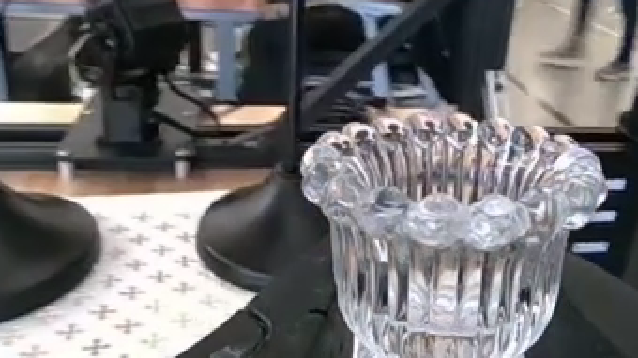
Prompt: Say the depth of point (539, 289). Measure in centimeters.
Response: 8.0 cm

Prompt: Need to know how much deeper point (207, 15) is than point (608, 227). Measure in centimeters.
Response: 88.3 cm

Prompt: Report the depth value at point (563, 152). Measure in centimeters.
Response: 8.6 cm

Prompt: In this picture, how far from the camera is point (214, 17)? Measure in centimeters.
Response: 161.7 cm

